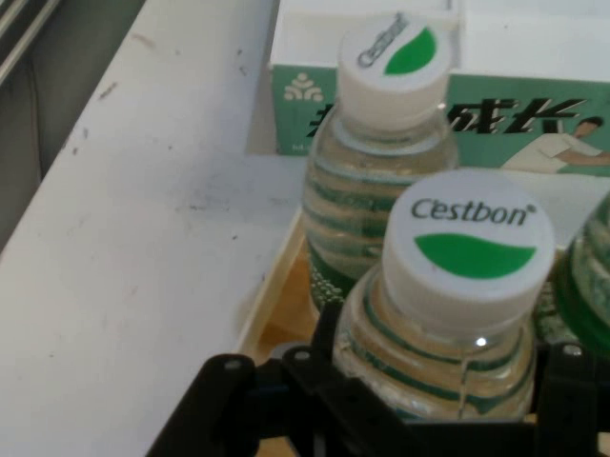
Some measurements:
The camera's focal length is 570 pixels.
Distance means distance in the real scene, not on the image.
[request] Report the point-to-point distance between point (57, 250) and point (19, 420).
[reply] approximately 10.1 centimetres
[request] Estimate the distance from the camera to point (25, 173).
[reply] approximately 58.3 centimetres
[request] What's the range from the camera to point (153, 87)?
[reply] approximately 42.2 centimetres
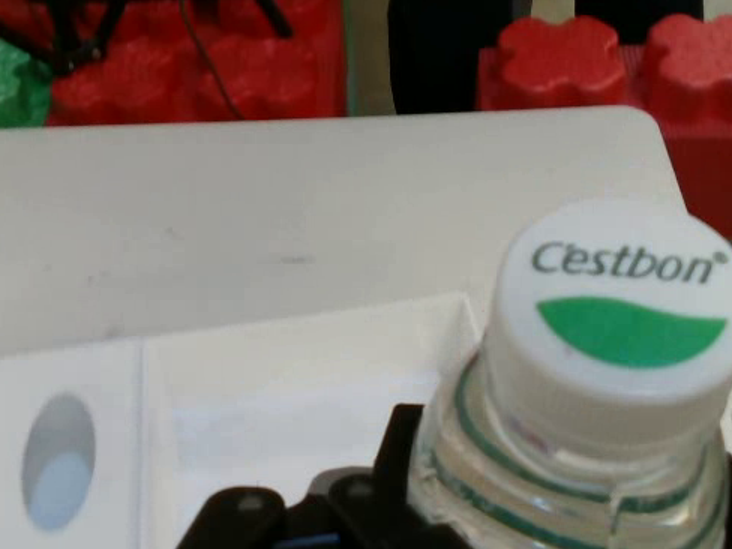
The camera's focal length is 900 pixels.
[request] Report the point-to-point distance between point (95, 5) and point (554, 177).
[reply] approximately 58.7 centimetres
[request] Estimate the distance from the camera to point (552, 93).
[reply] approximately 88.1 centimetres
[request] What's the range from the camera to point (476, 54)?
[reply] approximately 102.1 centimetres
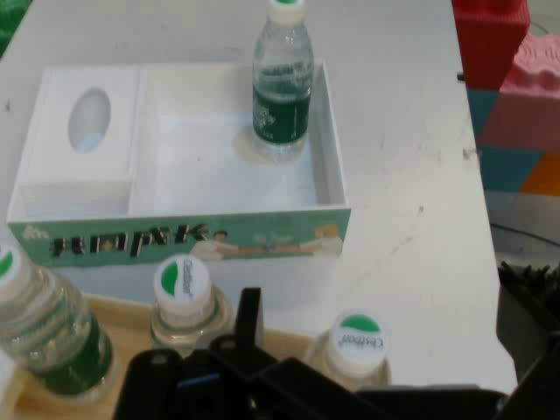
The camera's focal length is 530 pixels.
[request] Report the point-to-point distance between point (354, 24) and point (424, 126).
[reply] approximately 20.3 centimetres
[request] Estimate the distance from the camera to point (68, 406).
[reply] approximately 44.6 centimetres
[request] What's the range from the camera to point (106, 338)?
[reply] approximately 42.5 centimetres
